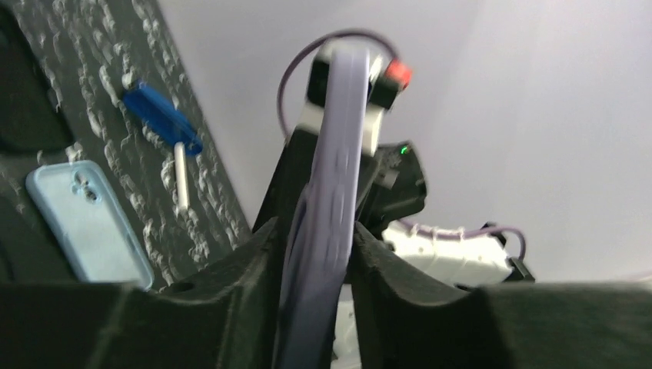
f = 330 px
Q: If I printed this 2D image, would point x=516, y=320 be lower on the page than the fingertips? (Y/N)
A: Y
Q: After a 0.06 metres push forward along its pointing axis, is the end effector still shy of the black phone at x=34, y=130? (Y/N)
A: Y
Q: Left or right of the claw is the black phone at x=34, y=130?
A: left
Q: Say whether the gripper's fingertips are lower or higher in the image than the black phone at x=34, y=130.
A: lower
